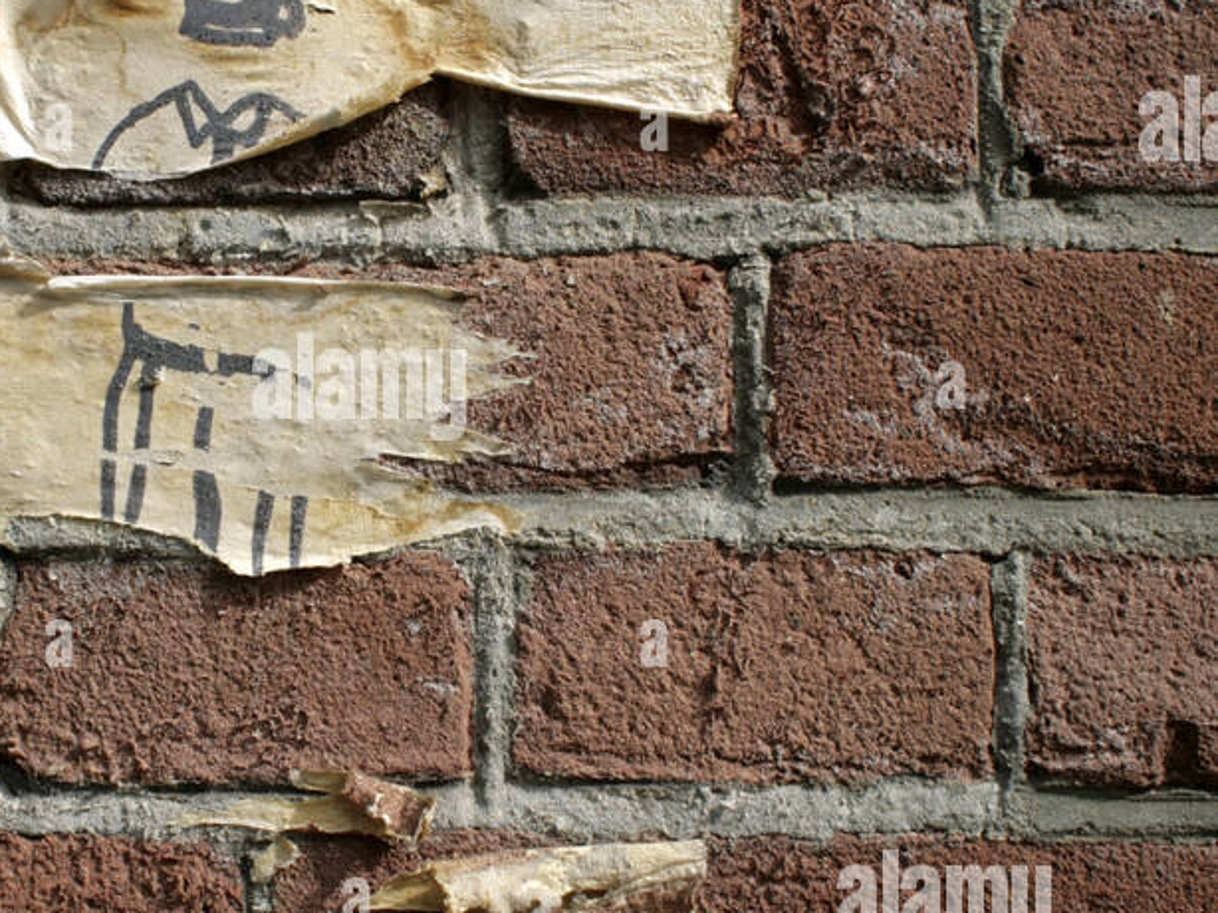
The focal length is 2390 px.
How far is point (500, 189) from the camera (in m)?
0.54
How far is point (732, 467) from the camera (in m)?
0.53
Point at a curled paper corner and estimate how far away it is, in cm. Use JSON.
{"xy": [562, 900], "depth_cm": 52.5}
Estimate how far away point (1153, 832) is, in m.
0.53
